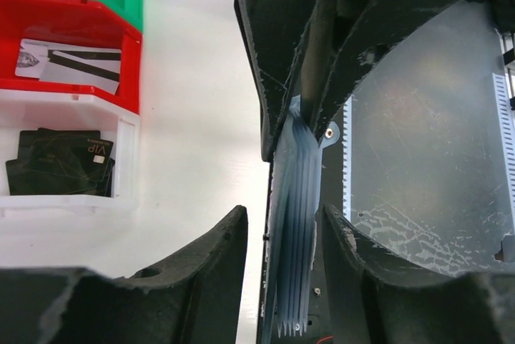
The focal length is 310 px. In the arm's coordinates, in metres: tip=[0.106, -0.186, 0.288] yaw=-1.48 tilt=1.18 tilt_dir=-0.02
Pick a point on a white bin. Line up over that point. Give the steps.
White bin: at (16, 111)
Where the gripper would land: (283, 211)
Error right in the picture ~ -0.245 m
Error up in the picture ~ 0.138 m
Picture right, in the arm's axes = (cos(yaw), sin(yaw)) = (cos(-1.48), sin(-1.48)) = (0.091, -0.996)
Picture up, in the arm's axes = (-sin(yaw), cos(yaw)) = (0.996, 0.091)
Move = error right * picture right + error up * picture up = -0.245 * (0.091, -0.996) + 0.138 * (0.996, 0.091) = (0.115, 0.257) m
Target = tip + move = (0.106, -0.186) + (0.115, 0.257) = (0.221, 0.071) m
Length of the move = sqrt(0.115**2 + 0.257**2) = 0.282 m
Lined up to begin with (within 0.02 m)? 0.282 >= 0.02, so no
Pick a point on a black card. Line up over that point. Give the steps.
Black card: at (65, 155)
Where the gripper would land: (283, 211)
Error right in the picture ~ -0.206 m
Error up in the picture ~ 0.102 m
Picture right, in the arm's axes = (cos(yaw), sin(yaw)) = (cos(-1.48), sin(-1.48)) = (0.091, -0.996)
Picture up, in the arm's axes = (-sin(yaw), cos(yaw)) = (0.996, 0.091)
Move = error right * picture right + error up * picture up = -0.206 * (0.091, -0.996) + 0.102 * (0.996, 0.091) = (0.083, 0.214) m
Target = tip + move = (0.106, -0.186) + (0.083, 0.214) = (0.189, 0.028) m
Length of the move = sqrt(0.083**2 + 0.214**2) = 0.230 m
Lined up to begin with (within 0.02 m)? 0.230 >= 0.02, so no
